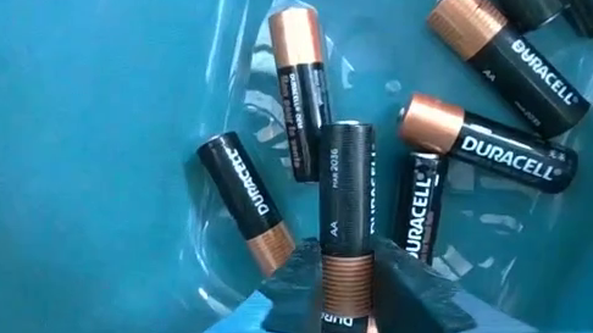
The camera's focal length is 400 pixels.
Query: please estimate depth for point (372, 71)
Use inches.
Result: ~4.7 in.
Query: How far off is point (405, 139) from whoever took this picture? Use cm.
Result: ~11.1 cm.
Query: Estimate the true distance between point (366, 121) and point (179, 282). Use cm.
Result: ~8.6 cm.
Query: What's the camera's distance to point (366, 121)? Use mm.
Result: ~121 mm.
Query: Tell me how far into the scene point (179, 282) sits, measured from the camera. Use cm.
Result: ~14.1 cm.
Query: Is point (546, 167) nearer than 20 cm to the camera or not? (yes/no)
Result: Yes.
